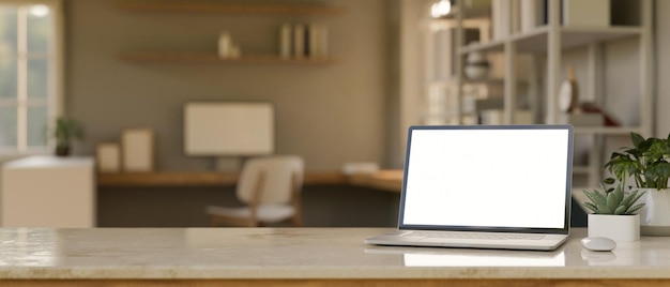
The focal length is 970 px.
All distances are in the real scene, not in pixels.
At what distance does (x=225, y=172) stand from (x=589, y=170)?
2782mm

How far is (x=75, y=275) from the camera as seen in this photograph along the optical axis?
1.54 metres

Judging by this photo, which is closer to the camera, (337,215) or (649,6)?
(649,6)

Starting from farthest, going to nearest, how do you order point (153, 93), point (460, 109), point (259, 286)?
point (153, 93)
point (460, 109)
point (259, 286)

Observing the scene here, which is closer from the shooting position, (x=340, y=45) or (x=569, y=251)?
(x=569, y=251)

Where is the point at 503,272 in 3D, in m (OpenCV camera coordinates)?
(0.27, 0.20, 1.53)

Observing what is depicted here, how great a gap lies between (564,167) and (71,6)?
5.31 metres

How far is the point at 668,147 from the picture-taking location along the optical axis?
205cm

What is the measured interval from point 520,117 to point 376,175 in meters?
1.78

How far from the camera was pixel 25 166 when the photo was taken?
5020 mm

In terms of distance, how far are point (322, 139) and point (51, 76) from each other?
6.33 feet

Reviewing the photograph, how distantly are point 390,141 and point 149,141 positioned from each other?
1684mm

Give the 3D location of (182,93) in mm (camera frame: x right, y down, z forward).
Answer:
(-1063, -347, 6758)

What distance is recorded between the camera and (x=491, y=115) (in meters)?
4.50

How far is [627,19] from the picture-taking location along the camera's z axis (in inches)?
154

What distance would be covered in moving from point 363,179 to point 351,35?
1.37 meters

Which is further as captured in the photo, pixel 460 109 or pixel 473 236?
pixel 460 109

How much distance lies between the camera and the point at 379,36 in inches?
274

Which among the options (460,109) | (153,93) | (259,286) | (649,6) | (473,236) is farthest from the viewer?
(153,93)

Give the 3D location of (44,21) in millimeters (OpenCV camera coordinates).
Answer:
(-2011, -841, 6711)

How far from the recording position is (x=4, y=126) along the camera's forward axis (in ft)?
22.1

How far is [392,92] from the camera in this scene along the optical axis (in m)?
6.87

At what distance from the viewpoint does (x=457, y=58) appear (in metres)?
5.03
